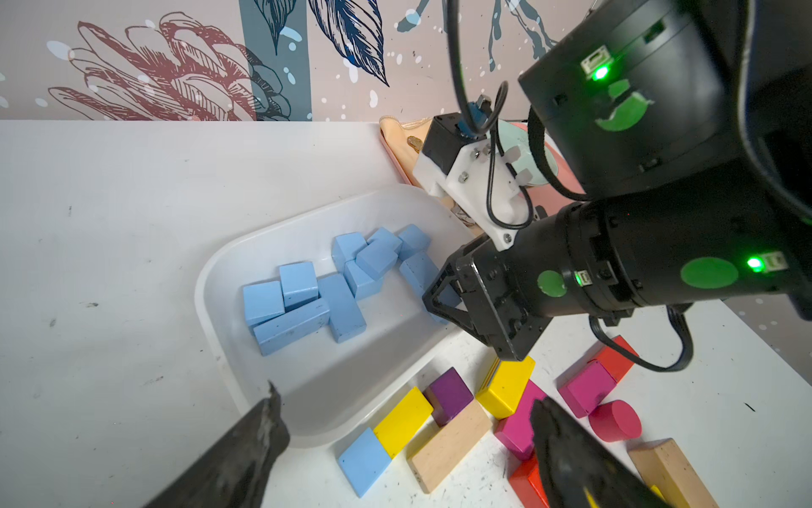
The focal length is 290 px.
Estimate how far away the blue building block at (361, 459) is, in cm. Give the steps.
Actual size ≈ 2.9 cm
Opposite edges: (349, 447), (379, 476)
Size in the image = √((379 - 349)² + (476 - 447)²) = 42 px
Distance = focal length · actual size / size in the image = 290 · 2.9 / 42 = 20.0 cm
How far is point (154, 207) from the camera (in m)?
0.304
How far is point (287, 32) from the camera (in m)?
0.404
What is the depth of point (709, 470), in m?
0.290
